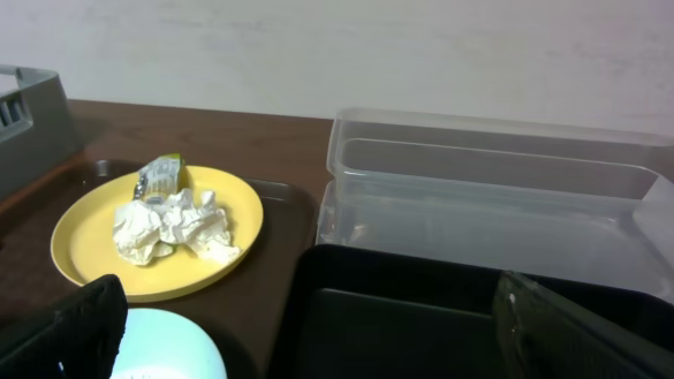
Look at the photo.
How far to the left or right of where the gripper is pointing is the plate @ 179,273, in inches? A rough figure will do. Reply in plain English.
I'd say 4 inches left.

pointing at the black tray @ 388,317: required horizontal and vertical move
Use inches. A rough figure will do. Reply in plain English.
Jog 3 inches right and 6 inches down.

What is the forward (approach-axis) distance from the jaw tips to the plate @ 179,273, in inches? A rough figure will do. Reply in plain English.
7 inches forward.

Distance the end effector must still advance to come level with the black tray @ 388,317, in inches? A rough figure will do. Reply in plain English.
6 inches.

